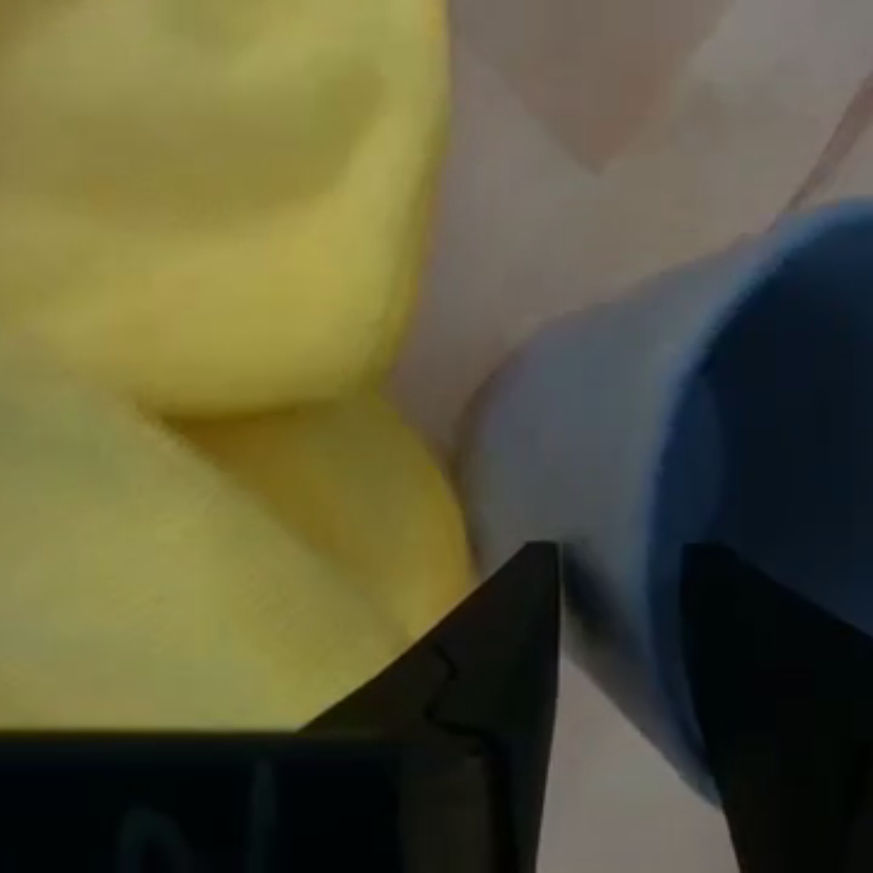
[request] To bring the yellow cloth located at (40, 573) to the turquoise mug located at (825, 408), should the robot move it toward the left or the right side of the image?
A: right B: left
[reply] A
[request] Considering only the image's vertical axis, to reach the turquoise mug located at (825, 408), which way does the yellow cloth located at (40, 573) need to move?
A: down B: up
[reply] B
